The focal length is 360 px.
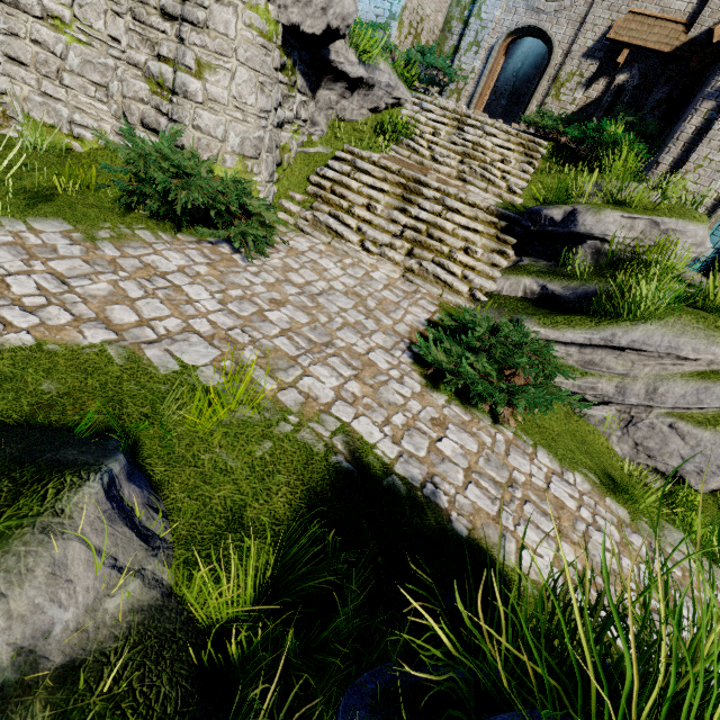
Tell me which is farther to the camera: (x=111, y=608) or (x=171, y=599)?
(x=171, y=599)

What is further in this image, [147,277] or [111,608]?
[147,277]

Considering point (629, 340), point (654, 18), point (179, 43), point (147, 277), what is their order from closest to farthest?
point (147, 277)
point (629, 340)
point (179, 43)
point (654, 18)

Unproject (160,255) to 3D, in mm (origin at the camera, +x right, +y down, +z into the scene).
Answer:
(-2715, -1415, 4895)

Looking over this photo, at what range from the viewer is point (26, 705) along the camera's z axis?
122 cm

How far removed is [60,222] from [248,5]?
4489 mm

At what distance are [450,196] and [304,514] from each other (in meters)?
8.06

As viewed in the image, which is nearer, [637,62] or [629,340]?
[629,340]

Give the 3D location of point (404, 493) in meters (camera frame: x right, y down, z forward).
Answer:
(0.42, 1.25, 3.37)

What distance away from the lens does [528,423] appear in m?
5.25

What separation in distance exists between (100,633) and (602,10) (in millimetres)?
17990

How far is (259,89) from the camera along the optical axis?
6.19m

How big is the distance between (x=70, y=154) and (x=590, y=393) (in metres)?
9.89

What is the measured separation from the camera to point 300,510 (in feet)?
9.29

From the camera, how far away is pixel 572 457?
198 inches

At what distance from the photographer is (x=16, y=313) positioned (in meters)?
3.20

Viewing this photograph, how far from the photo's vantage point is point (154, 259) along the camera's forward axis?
15.7 ft

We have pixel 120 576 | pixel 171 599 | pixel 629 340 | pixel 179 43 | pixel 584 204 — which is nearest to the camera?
pixel 120 576

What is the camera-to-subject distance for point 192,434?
296 cm

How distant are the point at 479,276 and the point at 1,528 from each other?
296 inches

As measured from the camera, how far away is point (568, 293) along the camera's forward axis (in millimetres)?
6371

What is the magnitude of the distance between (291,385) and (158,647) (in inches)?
97.7

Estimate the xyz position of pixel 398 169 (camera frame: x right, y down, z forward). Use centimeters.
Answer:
(93, -459, 866)
